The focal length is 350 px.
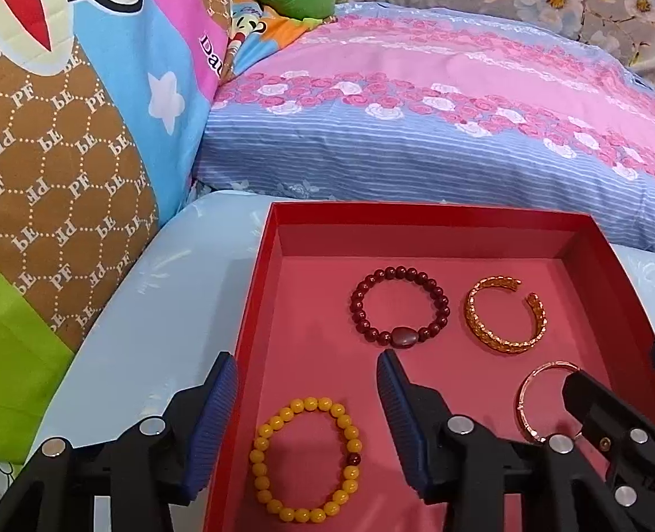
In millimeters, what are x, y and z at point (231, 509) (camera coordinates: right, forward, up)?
(-41, 125, -109)

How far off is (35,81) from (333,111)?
0.274 meters

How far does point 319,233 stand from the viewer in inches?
9.39

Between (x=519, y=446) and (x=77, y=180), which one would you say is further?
(x=77, y=180)

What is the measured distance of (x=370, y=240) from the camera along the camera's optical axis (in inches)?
9.47

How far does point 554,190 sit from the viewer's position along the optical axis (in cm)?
28.9

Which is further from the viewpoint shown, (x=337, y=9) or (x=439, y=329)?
(x=337, y=9)

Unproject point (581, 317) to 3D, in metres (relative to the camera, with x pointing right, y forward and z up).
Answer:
(0.189, 0.210, -0.037)

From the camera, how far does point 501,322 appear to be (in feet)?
0.698

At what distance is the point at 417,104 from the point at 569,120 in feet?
0.736

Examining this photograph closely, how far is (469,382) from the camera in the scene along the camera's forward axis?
7.38 inches

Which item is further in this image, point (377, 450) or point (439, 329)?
point (439, 329)

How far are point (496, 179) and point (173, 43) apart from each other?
34.0 centimetres

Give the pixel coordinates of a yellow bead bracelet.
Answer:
[305, 459]

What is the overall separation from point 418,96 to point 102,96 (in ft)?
1.072

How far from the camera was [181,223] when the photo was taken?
11.34 inches

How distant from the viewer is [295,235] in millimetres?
240

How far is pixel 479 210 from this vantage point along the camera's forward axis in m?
0.219
